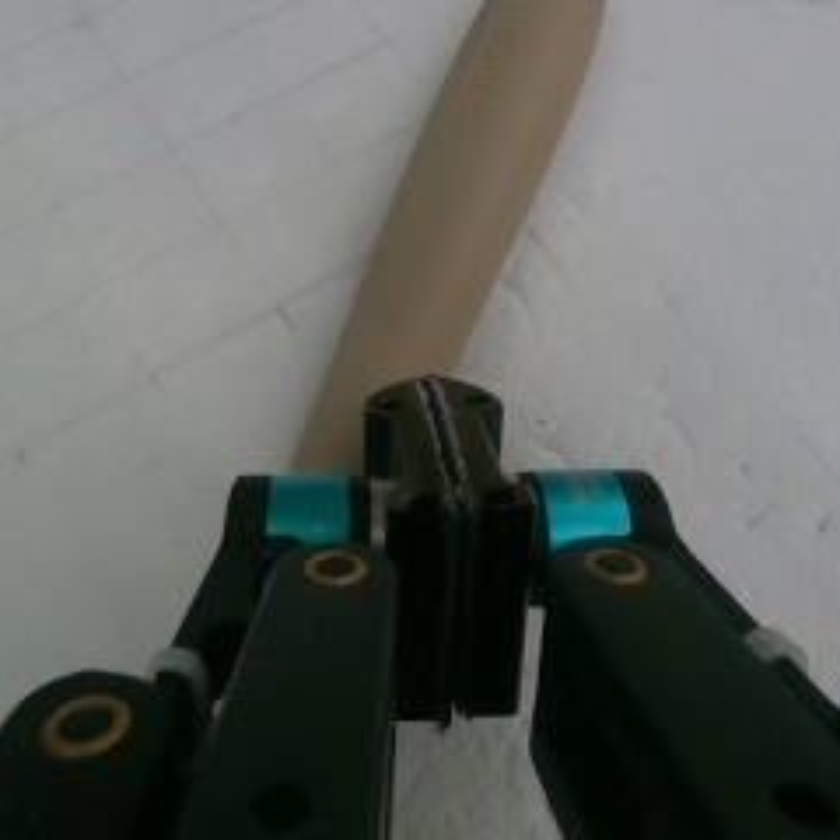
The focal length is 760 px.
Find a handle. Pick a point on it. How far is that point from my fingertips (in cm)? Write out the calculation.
Where the fingertips would meet: pixel (405, 463), depth ≈ 11.2 cm
Handle: pixel (509, 92), depth ≈ 13.3 cm
Forward = object depth - fingertip depth = 13.3 - 11.2 = 2.1 cm
Right of the fingertips ≈ 2.0 cm
Down from the fingertips ≈ -6.4 cm
Straight-line distance = √(forward² + right² + down²) = √(2.1² + 2.0² + (-6.4)²) = 7.0 cm
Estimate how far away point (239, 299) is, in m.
0.129
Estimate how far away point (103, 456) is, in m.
0.119
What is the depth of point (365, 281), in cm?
12.1
